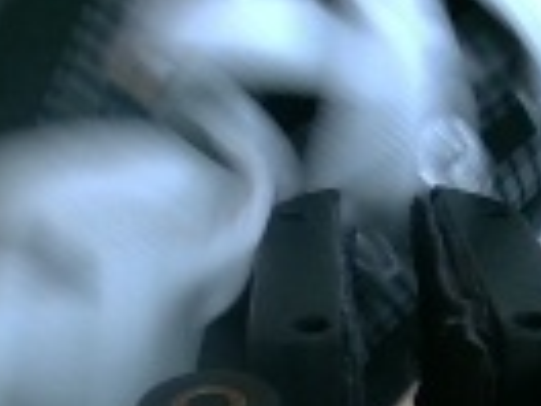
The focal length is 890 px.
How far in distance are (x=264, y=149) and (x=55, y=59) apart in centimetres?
3.8

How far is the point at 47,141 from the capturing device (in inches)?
6.01

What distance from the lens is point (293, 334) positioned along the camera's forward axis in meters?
0.086

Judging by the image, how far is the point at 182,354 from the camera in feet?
0.523

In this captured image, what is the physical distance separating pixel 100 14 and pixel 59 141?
0.073 ft

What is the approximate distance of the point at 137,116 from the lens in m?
0.155

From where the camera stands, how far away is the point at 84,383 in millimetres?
157

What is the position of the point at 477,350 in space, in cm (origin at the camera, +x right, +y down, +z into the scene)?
(2.1, 1.5, 8.7)

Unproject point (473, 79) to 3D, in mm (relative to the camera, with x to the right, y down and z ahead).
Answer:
(38, -23, 166)

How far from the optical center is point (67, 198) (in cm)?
15.4

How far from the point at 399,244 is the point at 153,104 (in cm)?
4.8

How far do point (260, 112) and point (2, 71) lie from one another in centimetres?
4.3

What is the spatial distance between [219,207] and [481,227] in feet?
0.193

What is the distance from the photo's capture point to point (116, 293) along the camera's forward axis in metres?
0.157

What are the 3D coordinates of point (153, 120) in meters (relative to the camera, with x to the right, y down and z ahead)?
(-0.020, -0.014, 0.156)

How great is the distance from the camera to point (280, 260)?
0.344 ft

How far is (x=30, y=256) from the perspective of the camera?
0.153m
